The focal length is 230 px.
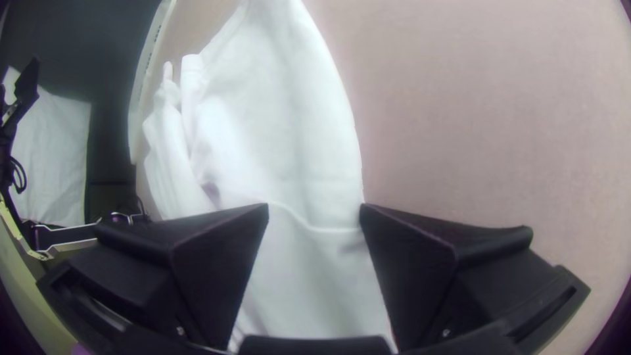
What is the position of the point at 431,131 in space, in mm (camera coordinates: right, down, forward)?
(56, -9, 99)

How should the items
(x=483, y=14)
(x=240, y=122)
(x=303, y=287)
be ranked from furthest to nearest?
(x=240, y=122) → (x=303, y=287) → (x=483, y=14)

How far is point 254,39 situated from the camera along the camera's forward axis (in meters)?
0.17

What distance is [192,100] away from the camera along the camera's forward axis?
0.639ft

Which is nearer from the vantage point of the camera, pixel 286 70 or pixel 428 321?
pixel 428 321

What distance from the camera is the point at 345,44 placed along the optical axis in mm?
127

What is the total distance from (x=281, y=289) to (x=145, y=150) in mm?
513

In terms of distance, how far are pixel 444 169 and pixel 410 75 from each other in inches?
1.98

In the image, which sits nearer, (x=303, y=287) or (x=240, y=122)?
(x=303, y=287)

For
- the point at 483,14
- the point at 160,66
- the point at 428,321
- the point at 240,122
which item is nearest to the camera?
the point at 428,321

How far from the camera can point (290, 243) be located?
0.443 feet

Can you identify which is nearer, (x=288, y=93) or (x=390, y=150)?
(x=390, y=150)

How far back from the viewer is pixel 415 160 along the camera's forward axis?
4.08 inches

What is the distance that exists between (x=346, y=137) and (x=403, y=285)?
7.9 centimetres

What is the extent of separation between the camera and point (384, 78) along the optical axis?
0.370ft

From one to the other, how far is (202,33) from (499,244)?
352 mm

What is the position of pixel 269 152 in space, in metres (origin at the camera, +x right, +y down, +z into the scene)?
(-0.030, 0.001, 0.146)

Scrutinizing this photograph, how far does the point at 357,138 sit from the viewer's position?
12.0 cm

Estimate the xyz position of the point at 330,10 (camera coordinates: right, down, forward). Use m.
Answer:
(0.010, -0.096, 0.133)

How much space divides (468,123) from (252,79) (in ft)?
0.51

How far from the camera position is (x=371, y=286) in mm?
104

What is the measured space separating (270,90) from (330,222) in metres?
0.10

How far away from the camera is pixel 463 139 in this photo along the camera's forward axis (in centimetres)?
8.9
